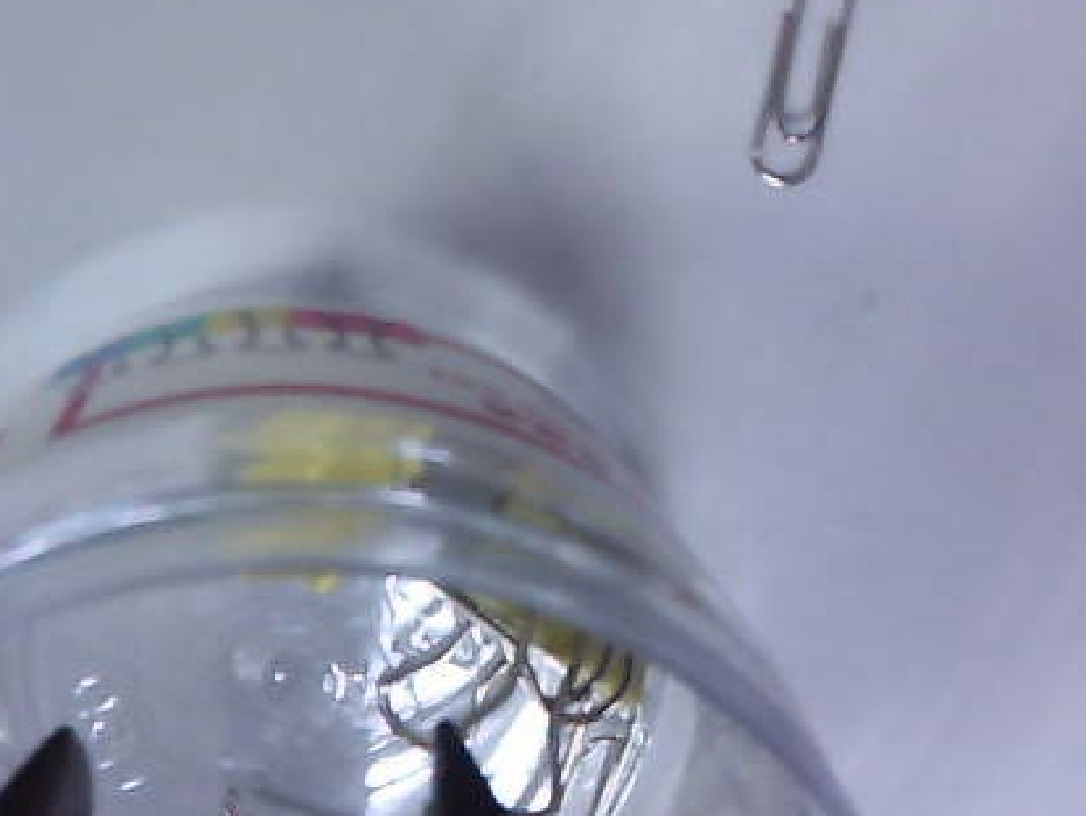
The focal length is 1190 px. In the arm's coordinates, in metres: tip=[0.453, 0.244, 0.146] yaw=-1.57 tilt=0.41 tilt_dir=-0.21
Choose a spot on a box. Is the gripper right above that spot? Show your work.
Box: pixel (316, 531)
Going straight down, the gripper lands at: (275, 525)
Offset right in the picture: about 0.005 m
Offset up in the picture: about -0.001 m
Picture right, in the arm's axes = (cos(yaw), sin(yaw)) = (cos(-1.57), sin(-1.57)) = (0.001, -1.000)
Picture up, in the arm's axes = (-sin(yaw), cos(yaw)) = (1.000, 0.001)
Move = offset right * picture right + offset up * picture up = 0.005 * (0.001, -1.000) + (-0.001) * (1.000, 0.001) = (-0.001, -0.005) m
New position = tip + move = (0.453, 0.244) + (-0.001, -0.005) = (0.452, 0.239) m
Distance to move = sqrt((-0.001)^2 + (-0.005)^2) = 0.005 m
Lined up (within 0.02 m)? 0.005 < 0.02, so yes
